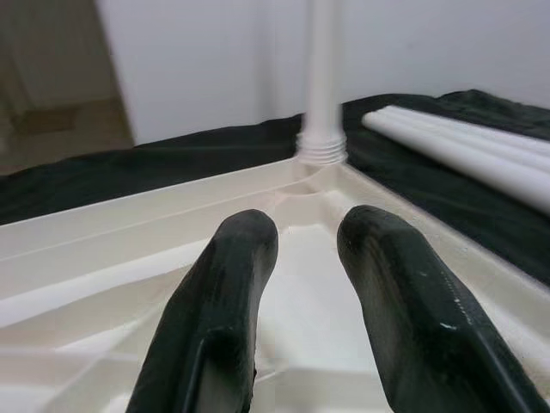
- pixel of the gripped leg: Not in the image.
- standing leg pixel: <322, 77>
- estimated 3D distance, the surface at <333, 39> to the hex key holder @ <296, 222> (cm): Not in the image.
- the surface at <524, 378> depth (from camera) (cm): 6
